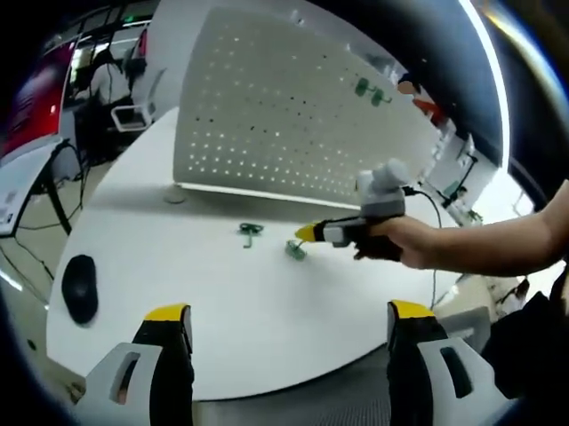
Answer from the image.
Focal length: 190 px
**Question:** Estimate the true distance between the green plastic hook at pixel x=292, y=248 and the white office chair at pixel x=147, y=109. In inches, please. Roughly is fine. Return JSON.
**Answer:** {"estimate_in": 68}

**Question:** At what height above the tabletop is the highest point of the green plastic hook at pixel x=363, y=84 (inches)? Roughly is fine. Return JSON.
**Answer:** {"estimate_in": 13}

